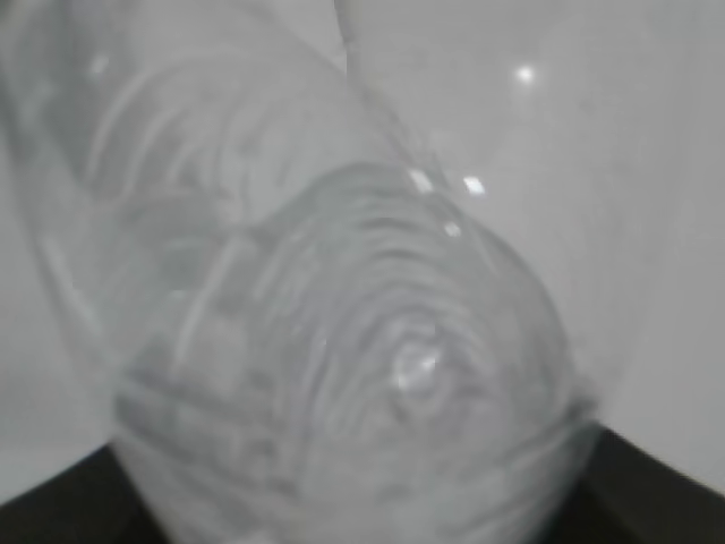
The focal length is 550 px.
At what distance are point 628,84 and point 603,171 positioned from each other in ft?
0.199

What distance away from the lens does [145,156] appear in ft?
0.988

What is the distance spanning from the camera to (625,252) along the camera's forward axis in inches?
14.02

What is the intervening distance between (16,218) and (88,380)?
9.2cm

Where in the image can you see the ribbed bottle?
(341, 341)

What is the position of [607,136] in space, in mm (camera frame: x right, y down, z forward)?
(157, -74, 362)

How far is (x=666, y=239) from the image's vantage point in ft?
1.175

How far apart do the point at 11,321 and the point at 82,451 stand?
0.072m

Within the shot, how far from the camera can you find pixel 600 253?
0.352 meters

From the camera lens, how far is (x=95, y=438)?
280mm

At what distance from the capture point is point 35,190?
0.974 feet

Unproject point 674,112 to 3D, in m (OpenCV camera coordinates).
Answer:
(0.201, -0.090, 0.364)

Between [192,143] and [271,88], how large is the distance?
0.181 ft

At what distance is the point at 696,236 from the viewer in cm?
35.0

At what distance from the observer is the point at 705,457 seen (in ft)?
1.112
